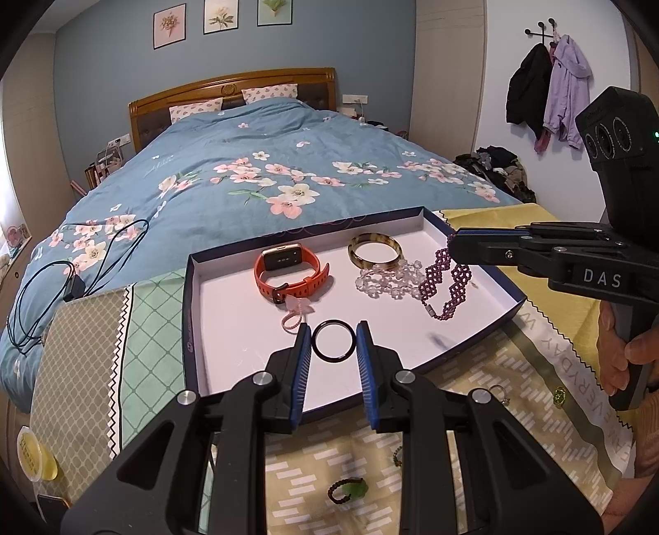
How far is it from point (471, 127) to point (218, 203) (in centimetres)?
200.6

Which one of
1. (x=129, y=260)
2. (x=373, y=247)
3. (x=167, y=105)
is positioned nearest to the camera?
(x=373, y=247)

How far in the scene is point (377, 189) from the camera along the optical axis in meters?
0.620

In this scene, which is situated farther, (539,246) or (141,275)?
(141,275)

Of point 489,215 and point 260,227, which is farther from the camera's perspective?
point 260,227

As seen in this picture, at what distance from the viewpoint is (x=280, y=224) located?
17.89 inches

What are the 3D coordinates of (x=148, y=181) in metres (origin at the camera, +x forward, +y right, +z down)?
(0.702, -0.662, -0.301)

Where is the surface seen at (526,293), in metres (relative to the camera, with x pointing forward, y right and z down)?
(0.240, 0.236, 0.034)

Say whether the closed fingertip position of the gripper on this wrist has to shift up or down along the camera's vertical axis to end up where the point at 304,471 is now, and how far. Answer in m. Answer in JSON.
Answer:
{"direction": "down", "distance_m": 0.097}

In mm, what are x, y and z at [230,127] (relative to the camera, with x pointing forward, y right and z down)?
(1290, -624, -840)

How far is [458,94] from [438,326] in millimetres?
2220

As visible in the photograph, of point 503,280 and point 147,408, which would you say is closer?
point 147,408

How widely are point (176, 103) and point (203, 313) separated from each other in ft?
6.962

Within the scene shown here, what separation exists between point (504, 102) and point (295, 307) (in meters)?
1.994

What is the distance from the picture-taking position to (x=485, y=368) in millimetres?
175

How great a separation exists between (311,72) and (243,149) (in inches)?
58.63

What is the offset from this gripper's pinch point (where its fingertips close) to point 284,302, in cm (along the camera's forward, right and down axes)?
(9.7, -4.3, -0.1)

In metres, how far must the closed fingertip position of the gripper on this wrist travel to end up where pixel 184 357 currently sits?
0.109

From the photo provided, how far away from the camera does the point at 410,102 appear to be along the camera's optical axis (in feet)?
7.075

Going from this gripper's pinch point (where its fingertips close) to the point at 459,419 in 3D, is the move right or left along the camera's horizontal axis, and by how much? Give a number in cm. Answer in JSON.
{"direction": "right", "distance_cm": 4.0}

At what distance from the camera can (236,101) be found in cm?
157.2

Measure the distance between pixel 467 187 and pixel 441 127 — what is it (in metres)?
1.661

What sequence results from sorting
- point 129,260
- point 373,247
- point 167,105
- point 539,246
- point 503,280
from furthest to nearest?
point 167,105 → point 129,260 → point 373,247 → point 503,280 → point 539,246

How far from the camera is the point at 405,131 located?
93.34 inches

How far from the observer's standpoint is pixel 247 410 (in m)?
0.063

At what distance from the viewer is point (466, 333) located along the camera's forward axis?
0.204 metres

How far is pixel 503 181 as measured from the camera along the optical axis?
125.8 cm
